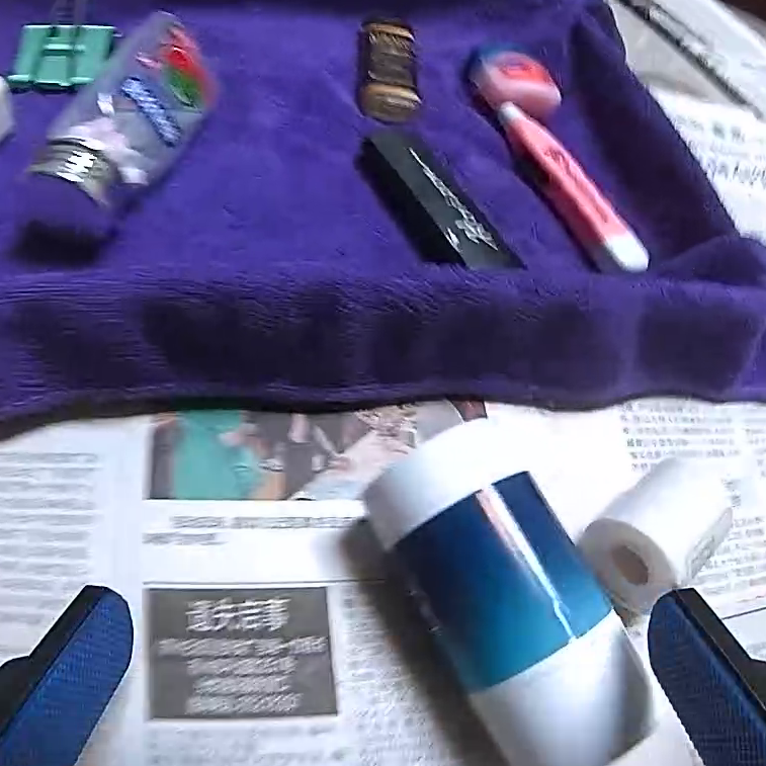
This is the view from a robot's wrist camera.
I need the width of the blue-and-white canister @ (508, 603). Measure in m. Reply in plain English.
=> The width of the blue-and-white canister @ (508, 603) is 0.034 m.
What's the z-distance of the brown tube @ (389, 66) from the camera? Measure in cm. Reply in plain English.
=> The brown tube @ (389, 66) sits 21.9 cm from the camera.
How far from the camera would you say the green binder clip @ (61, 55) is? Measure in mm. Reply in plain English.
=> In camera coordinates, the green binder clip @ (61, 55) has a depth of 187 mm.
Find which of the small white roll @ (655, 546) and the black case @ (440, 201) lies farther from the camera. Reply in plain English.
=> Given the small white roll @ (655, 546) and the black case @ (440, 201), the farther one from the lens is the black case.
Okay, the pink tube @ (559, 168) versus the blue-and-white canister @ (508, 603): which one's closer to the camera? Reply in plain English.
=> The pink tube @ (559, 168) and the blue-and-white canister @ (508, 603) differ in depth, and the closer of them is the blue-and-white canister.
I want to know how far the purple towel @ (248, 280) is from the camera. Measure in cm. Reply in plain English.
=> Along the camera's viewing axis, the purple towel @ (248, 280) is 12.7 cm out.
